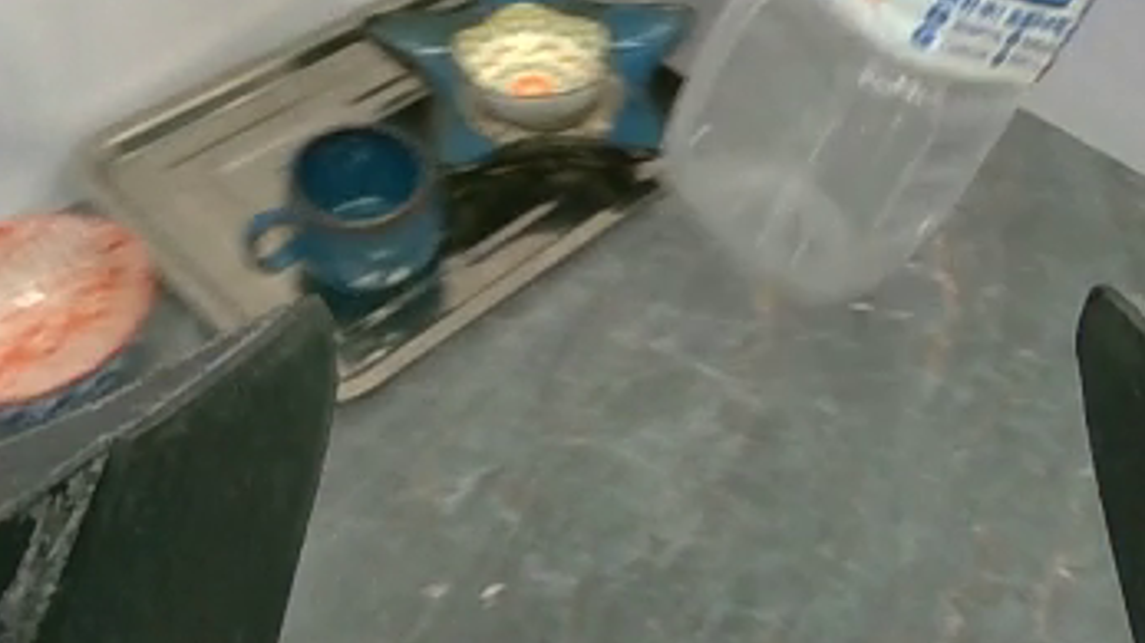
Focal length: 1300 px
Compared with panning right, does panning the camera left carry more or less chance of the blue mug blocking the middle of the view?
more
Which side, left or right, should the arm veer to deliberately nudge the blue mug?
left
